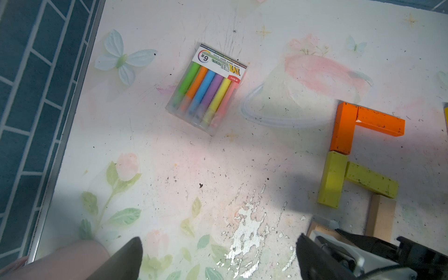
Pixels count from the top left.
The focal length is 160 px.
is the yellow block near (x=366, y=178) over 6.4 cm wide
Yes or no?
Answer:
no
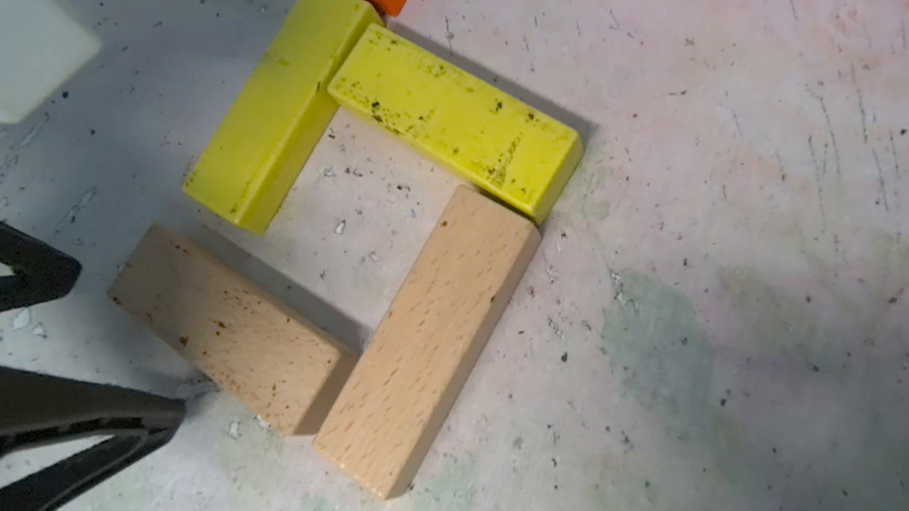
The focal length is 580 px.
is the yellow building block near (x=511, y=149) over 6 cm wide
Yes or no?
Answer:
no
